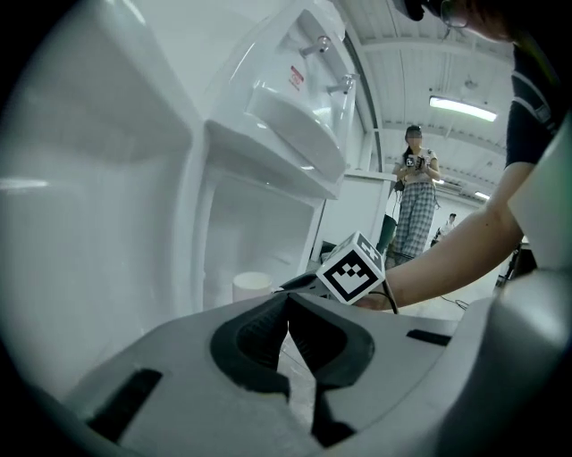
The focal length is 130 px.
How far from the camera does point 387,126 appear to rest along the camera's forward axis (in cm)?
214.4

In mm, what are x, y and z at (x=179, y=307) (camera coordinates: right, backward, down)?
(-108, -103, 81)

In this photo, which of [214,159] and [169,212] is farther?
[214,159]

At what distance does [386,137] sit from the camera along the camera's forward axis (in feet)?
8.152

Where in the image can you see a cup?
[252,286]

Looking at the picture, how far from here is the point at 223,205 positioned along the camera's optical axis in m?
0.307

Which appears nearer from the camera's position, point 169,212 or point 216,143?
point 169,212

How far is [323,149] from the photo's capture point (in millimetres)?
159

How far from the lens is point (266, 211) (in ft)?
1.258

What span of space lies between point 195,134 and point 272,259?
338 millimetres

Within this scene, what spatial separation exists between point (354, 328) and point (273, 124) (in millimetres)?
172

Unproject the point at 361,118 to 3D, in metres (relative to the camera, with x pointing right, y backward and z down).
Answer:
(1.502, -2.045, -2.189)

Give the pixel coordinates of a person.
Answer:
(413, 204)

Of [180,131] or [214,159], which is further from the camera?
[214,159]

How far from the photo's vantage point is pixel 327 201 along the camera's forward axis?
108.3 centimetres

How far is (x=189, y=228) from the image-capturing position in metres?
0.105

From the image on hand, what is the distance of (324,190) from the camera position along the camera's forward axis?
0.245m

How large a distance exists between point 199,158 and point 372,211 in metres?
1.075

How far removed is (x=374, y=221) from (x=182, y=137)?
1.092m
